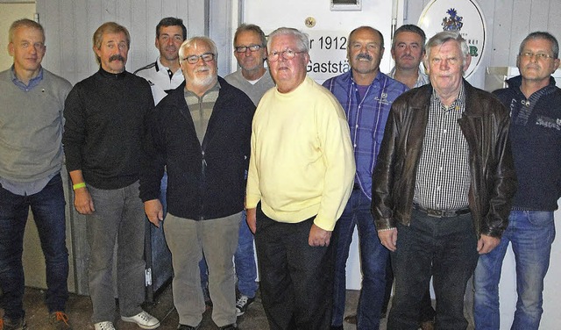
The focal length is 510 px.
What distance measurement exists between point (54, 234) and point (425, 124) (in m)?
2.16

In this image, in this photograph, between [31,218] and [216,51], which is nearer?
[216,51]

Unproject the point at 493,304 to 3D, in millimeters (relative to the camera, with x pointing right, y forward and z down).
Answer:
(1071, 2570, 701)

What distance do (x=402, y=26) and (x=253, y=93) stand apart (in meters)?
1.00

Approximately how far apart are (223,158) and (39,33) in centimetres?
128

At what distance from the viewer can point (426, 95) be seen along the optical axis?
2291 millimetres

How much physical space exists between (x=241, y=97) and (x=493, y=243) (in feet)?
4.65

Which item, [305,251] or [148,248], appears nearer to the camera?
[305,251]

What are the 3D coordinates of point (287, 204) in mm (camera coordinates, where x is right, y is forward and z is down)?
(31, 2406, 183)

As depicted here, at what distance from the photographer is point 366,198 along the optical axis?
8.69 feet

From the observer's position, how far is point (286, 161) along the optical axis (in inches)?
92.3

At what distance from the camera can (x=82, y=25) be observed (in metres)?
4.07

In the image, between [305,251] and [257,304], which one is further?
[257,304]

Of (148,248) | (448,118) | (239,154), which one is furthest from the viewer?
(148,248)

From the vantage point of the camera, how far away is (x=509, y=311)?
281cm

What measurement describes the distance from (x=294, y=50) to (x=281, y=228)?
2.75 feet

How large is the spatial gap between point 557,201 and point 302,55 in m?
1.45

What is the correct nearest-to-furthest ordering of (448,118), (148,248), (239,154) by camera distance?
(448,118) < (239,154) < (148,248)

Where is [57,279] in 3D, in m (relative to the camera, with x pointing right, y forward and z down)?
(-1.32, 3.04, 0.68)

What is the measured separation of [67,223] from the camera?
3.41 m

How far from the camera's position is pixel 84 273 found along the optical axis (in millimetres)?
3486

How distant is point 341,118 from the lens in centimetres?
231

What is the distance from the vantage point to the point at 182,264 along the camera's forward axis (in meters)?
2.74
